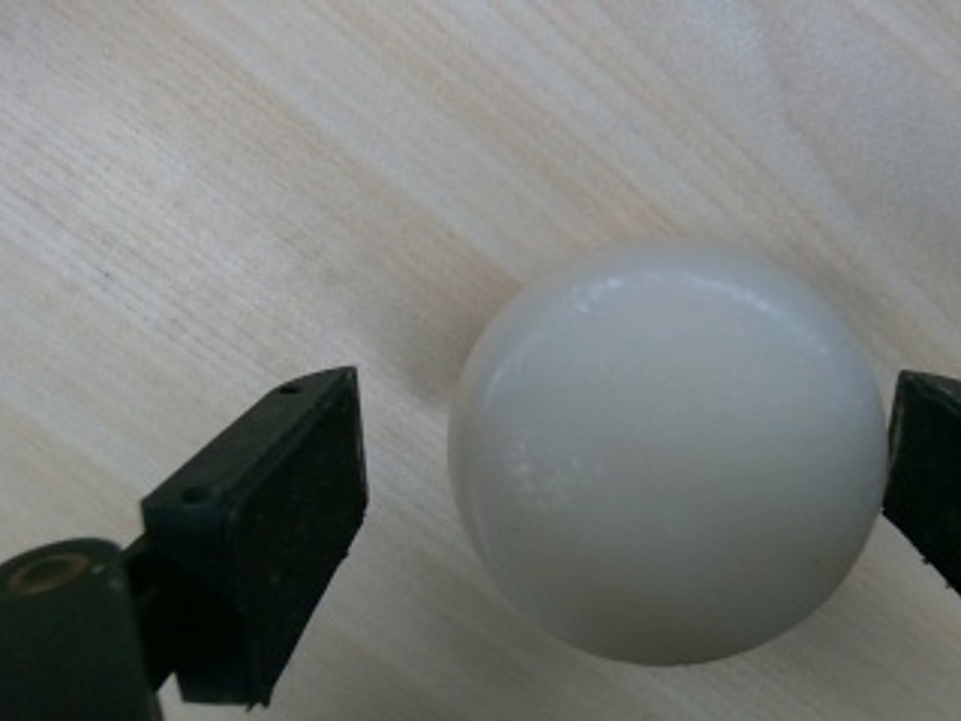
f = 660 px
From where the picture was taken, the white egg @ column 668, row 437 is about 9.7 cm away.
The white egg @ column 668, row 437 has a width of 6.2 cm.
